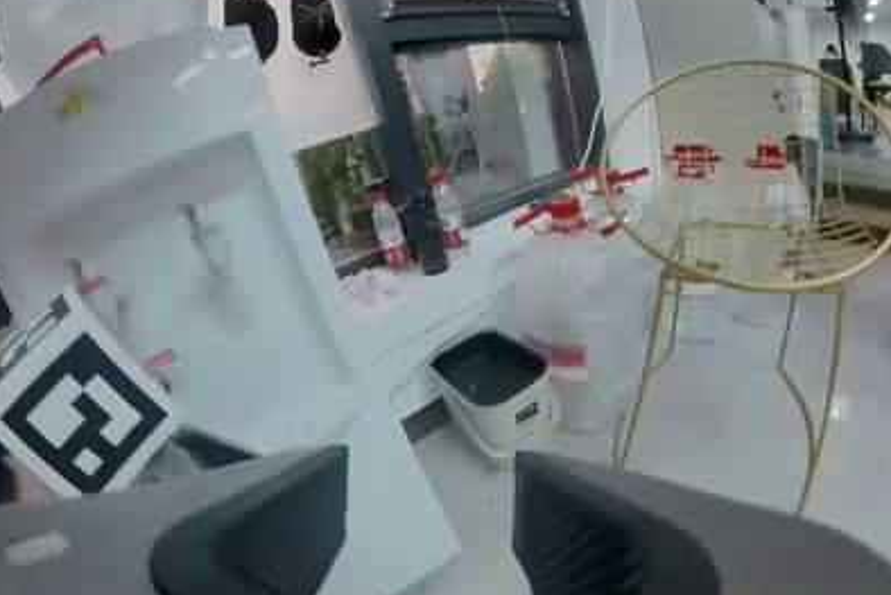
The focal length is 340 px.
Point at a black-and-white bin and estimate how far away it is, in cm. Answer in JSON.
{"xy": [494, 381], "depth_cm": 77.7}
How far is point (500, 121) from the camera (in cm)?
123.3
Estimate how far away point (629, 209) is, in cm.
72.7
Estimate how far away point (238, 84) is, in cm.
25.0
